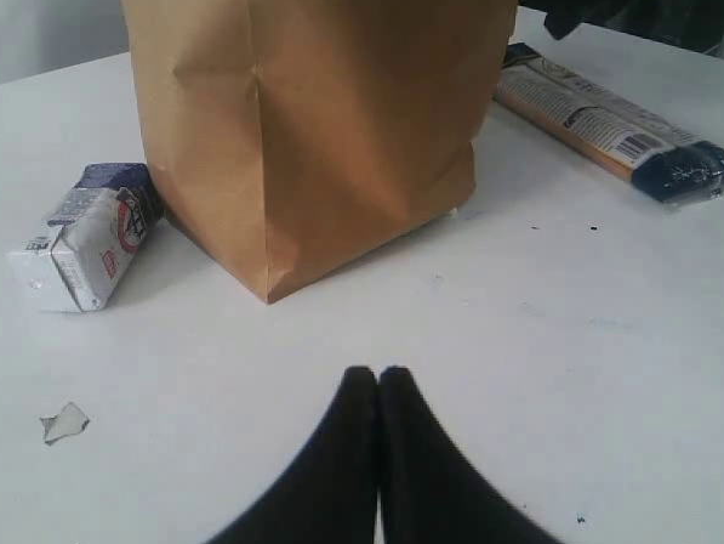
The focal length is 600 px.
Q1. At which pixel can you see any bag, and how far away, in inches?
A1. (324, 122), 12.4 inches

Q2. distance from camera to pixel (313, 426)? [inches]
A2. The camera is 11.9 inches from pixel (313, 426).

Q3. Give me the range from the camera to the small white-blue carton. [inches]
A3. Estimated at 13.6 inches.

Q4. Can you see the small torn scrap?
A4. Yes

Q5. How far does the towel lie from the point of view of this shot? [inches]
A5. The camera can't see the towel from here.

